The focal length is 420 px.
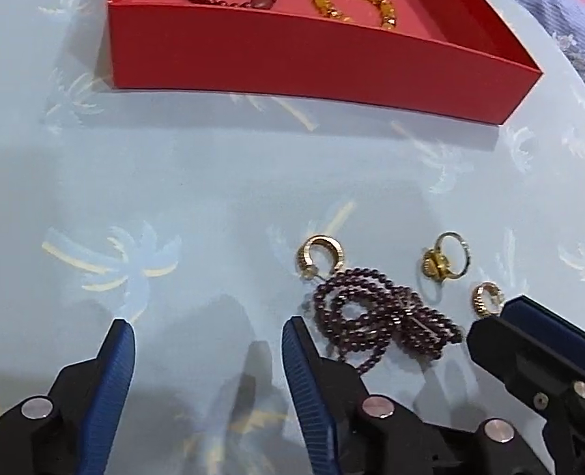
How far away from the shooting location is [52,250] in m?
0.136

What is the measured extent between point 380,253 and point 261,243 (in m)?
0.052

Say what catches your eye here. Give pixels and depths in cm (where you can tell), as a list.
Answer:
- gold ring (441, 260)
- red tray (302, 76): 19.2 cm
- purple bead strand (377, 321)
- gold hoop earring (319, 256)
- table (1, 185): 14.0 cm

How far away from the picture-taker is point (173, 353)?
13.5 centimetres

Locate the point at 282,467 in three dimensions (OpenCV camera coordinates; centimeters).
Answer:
(0.0, 7.8, 12.8)

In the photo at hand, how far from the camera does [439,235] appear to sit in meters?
0.193

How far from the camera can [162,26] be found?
5.95 inches

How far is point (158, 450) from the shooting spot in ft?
0.389

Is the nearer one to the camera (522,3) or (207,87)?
(207,87)

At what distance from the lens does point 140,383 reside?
127 millimetres

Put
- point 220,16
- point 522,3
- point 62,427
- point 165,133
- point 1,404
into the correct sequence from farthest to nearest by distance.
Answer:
1. point 522,3
2. point 165,133
3. point 220,16
4. point 1,404
5. point 62,427

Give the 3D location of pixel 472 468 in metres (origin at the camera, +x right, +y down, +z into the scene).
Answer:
(0.040, 0.048, 0.073)

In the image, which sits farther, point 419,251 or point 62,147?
point 419,251

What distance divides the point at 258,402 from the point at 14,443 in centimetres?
8.8

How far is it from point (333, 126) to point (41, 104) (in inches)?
5.63

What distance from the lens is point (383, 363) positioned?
156 millimetres

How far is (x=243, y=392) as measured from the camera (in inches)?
5.35

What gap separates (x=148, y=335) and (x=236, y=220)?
5.7cm
